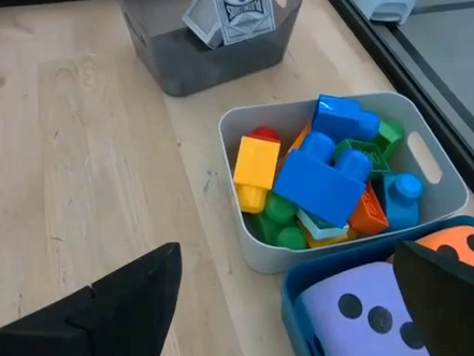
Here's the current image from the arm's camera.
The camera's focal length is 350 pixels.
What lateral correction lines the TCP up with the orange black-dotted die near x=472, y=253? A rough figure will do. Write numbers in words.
Right fifteen centimetres
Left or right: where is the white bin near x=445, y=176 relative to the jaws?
Right
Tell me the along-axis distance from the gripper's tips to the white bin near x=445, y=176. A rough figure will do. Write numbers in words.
Twenty centimetres
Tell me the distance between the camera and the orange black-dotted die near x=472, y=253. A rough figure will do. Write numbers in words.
Twenty-six centimetres
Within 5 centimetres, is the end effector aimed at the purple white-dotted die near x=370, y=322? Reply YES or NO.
NO
